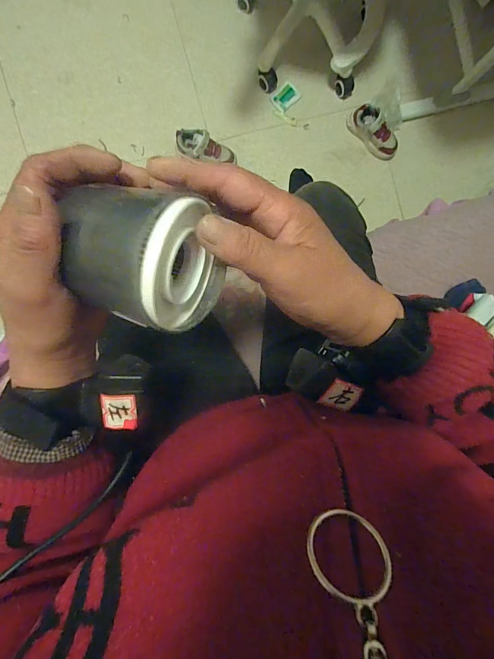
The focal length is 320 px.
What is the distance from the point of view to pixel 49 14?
103.9cm

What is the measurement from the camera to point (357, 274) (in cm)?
17.9

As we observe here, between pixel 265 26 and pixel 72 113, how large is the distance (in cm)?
70.0

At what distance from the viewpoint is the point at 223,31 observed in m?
1.067

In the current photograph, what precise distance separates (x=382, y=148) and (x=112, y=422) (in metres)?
1.269

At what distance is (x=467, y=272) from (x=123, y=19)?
52.80 inches

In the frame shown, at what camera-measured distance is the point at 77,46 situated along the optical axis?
104.9 centimetres

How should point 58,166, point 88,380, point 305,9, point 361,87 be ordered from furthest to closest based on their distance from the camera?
point 361,87
point 305,9
point 88,380
point 58,166

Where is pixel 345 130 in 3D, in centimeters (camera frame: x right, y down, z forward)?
(35.0, -70.6, 112.2)

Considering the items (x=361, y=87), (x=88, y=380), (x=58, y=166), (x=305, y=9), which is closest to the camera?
(x=58, y=166)

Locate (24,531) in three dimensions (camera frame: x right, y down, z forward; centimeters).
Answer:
(-14.7, 13.4, 20.9)

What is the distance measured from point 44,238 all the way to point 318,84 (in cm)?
131.2

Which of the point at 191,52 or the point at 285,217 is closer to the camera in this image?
the point at 285,217

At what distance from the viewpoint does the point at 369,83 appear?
3.715 ft

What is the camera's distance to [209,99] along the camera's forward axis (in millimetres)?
1069

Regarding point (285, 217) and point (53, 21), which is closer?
point (285, 217)

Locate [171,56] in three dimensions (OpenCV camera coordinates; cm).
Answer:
(-25.6, -92.5, 106.7)

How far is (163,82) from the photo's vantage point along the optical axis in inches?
41.95

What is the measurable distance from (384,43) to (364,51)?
0.205 meters

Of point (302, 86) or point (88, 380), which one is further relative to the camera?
point (302, 86)

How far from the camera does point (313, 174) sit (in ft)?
3.812

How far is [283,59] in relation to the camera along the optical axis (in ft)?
3.502

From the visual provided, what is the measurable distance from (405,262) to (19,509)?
0.553 meters
